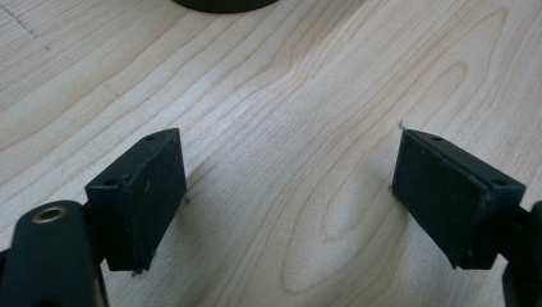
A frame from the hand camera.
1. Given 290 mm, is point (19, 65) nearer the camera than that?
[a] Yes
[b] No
a
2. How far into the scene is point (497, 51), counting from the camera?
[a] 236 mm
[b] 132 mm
b
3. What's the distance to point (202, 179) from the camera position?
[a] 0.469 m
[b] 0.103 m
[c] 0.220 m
b
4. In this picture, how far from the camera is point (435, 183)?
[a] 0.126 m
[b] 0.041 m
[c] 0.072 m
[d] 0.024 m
c
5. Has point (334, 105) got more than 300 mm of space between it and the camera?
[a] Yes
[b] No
b
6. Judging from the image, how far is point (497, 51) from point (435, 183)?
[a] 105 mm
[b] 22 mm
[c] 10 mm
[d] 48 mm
a
